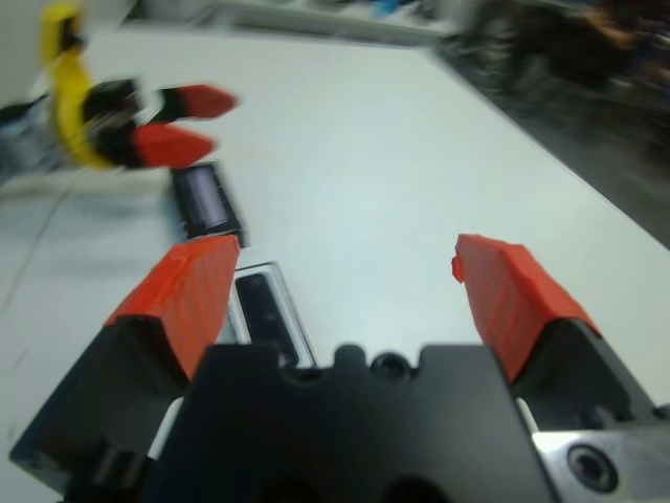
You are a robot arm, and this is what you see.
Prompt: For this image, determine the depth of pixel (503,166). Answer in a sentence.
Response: Pixel (503,166) has a depth from the camera of 498 mm.

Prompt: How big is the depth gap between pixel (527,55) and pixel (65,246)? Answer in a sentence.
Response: Pixel (527,55) is more remote from the camera than pixel (65,246) by 1899 mm.

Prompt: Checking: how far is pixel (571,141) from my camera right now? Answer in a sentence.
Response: The z-distance from the camera to pixel (571,141) is 2238 mm.

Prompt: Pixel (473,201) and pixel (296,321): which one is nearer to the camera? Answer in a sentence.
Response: Looking at pixel (473,201) and pixel (296,321), what sits nearer the lens is pixel (296,321).

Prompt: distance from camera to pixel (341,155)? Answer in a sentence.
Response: Pixel (341,155) has a depth from the camera of 430 mm.

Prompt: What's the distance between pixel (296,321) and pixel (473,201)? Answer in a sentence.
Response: The vector from pixel (296,321) to pixel (473,201) has a length of 309 mm.

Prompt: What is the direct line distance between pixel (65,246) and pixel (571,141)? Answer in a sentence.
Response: Pixel (65,246) and pixel (571,141) are 2868 mm apart.

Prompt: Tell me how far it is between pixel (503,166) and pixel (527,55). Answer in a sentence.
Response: Taking depth into account, pixel (503,166) and pixel (527,55) are 2383 mm apart.

